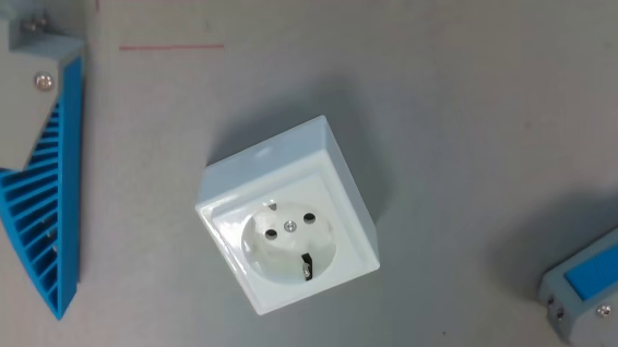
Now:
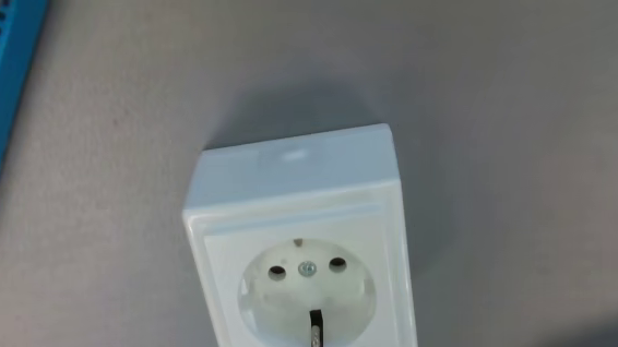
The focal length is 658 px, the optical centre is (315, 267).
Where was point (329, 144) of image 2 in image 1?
[284, 139]
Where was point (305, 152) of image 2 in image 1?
[269, 149]
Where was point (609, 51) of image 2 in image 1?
[459, 22]
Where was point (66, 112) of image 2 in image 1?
[111, 166]
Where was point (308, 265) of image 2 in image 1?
[290, 224]
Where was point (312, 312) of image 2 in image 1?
[303, 256]
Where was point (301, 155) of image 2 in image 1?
[267, 151]
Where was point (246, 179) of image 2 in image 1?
[232, 176]
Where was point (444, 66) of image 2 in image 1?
[348, 65]
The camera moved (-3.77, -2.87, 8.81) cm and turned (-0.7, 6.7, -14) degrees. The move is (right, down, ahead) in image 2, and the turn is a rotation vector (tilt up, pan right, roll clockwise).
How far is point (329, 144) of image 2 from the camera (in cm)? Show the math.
Same point in image 1: (284, 139)
Lens distortion: small
With the camera's turn undone = (284, 139) rotated by (0.7, -6.7, 14) degrees = (240, 116)
Disparity in x = 240 - 329 = -89 px
Pixels from centre = 240 - 315 = -75 px
Depth = (focal length * move right - pixels from centre * move ahead) / disparity = (658 * (-3.77) - (-75) * 8.81) / (-89) = (-2480.66 - (-660.75)) / (-89) = -1819.91 / (-89) = 20.4 cm
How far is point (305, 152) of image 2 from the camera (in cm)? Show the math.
Same point in image 1: (269, 149)
Lens distortion: small
With the camera's turn undone = (269, 149) rotated by (0.7, -6.7, 14) degrees = (223, 122)
Disparity in x = 223 - 305 = -82 px
Pixels from centre = 223 - 315 = -92 px
Depth = (focal length * move right - pixels from centre * move ahead) / disparity = (658 * (-3.77) - (-92) * 8.81) / (-82) = (-2480.66 - (-810.52)) / (-82) = -1670.14 / (-82) = 20.4 cm
